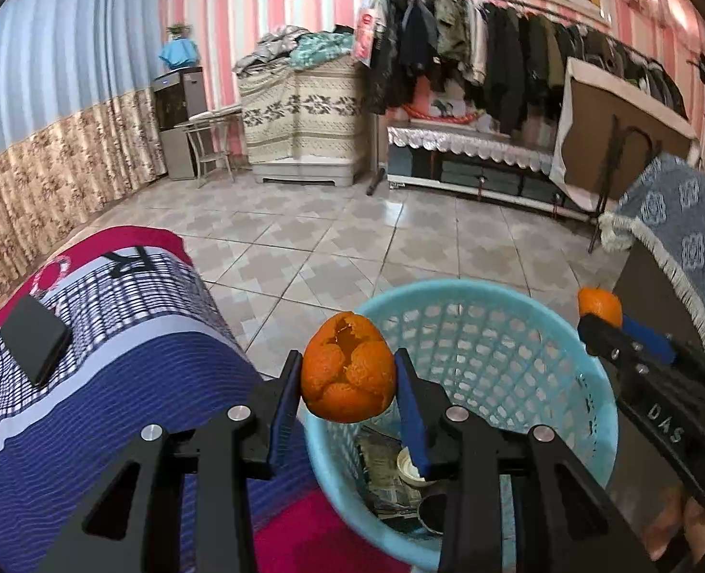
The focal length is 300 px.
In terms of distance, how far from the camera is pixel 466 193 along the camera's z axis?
1.68 meters

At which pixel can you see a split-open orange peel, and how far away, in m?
[347, 369], 0.099 m

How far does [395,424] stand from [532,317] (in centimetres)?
23.6

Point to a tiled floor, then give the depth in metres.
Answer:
(347, 238), 1.331 metres

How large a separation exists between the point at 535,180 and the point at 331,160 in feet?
4.22

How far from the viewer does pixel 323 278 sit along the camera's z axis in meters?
1.10

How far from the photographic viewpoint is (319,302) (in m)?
1.00

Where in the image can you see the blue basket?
[600, 412]

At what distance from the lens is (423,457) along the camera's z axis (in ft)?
0.21

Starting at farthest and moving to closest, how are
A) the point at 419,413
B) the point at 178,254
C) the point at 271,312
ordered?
the point at 271,312 > the point at 178,254 > the point at 419,413

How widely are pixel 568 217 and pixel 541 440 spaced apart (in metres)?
2.15

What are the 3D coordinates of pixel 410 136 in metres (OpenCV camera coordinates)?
(0.348, -0.885, 1.580)

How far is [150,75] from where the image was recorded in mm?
1706

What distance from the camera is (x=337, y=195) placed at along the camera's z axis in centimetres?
171.7

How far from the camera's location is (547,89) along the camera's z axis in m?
1.06

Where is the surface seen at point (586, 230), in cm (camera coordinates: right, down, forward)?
(156.4, -37.3, 150.0)

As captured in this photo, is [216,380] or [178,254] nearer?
[216,380]

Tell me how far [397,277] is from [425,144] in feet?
3.18

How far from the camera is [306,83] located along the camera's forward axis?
142.4cm

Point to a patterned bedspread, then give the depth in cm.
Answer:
(107,345), 19.0 cm
